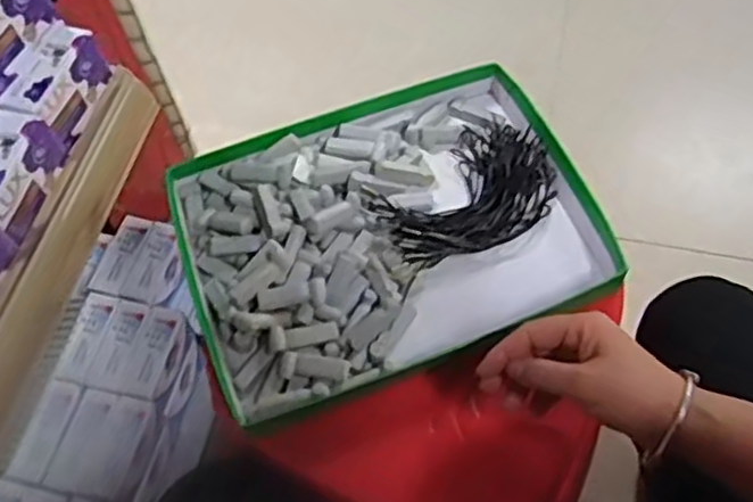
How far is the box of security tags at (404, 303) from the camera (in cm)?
63.3
